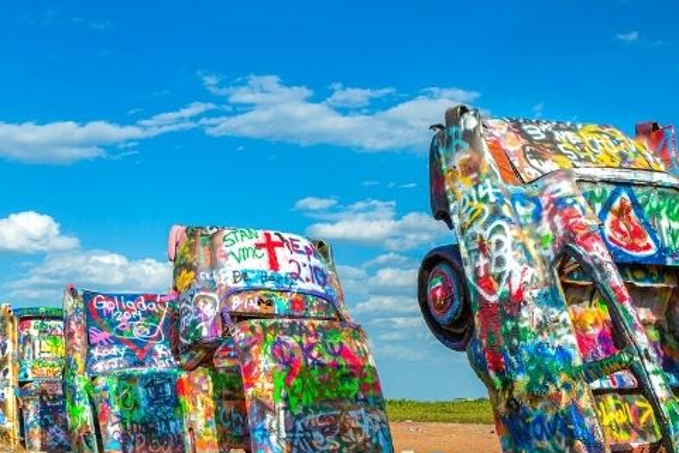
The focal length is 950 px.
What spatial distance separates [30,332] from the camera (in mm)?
20323

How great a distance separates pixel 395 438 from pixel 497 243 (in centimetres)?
1355

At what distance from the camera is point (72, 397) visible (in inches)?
662

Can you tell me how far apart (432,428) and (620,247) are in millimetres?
16161

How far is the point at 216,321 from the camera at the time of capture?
39.8ft

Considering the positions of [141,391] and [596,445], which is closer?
[596,445]

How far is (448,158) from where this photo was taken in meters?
8.34

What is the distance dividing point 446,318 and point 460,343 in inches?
9.9

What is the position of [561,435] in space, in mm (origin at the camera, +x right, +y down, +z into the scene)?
(1633, 1539, 6951)

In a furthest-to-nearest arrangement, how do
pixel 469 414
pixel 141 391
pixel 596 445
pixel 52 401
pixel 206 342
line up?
1. pixel 469 414
2. pixel 52 401
3. pixel 141 391
4. pixel 206 342
5. pixel 596 445

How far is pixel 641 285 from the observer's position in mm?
8501

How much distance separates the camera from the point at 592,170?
847 centimetres

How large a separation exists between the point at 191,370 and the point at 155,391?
379 cm

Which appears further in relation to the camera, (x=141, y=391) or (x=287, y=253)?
(x=141, y=391)

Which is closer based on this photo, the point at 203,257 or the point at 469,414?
the point at 203,257

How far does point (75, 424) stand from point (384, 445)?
734 centimetres

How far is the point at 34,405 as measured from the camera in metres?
20.2

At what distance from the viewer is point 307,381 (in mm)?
11514

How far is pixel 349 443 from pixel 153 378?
213 inches

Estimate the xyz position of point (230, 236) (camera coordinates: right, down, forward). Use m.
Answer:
(-1.45, 0.14, 12.76)

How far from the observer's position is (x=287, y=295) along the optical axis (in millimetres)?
12616

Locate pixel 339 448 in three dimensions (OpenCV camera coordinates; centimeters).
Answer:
(0, 269, 1146)

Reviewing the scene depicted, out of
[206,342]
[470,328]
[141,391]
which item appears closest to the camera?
[470,328]
